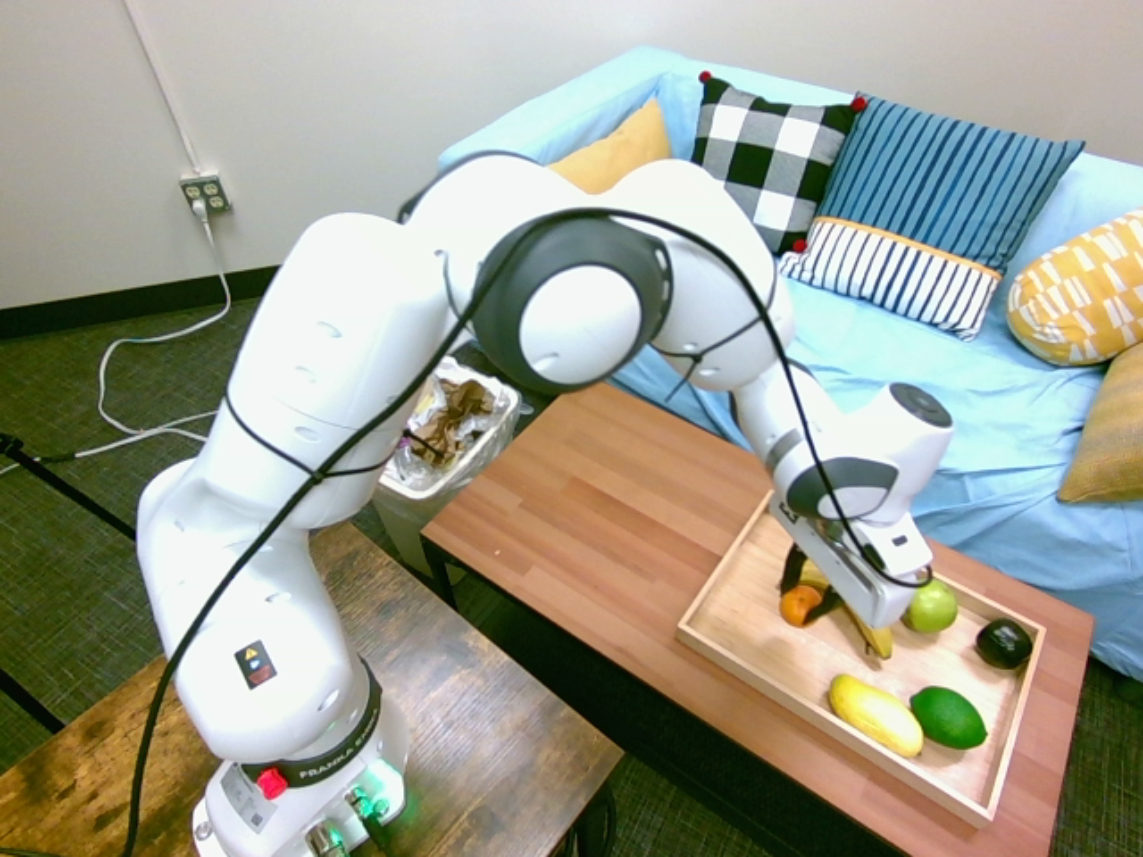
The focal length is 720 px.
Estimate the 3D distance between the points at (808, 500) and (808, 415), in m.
0.09
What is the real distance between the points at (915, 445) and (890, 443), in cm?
2.5
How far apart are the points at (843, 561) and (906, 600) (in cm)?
7.9
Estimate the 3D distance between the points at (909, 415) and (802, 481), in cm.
12.1
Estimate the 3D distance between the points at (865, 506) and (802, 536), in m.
0.19
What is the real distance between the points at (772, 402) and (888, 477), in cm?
13.5
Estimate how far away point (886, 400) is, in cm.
71.8
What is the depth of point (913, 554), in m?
0.77
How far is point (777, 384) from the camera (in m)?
0.56
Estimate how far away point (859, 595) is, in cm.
82.1
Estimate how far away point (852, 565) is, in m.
0.82
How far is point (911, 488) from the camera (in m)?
0.73
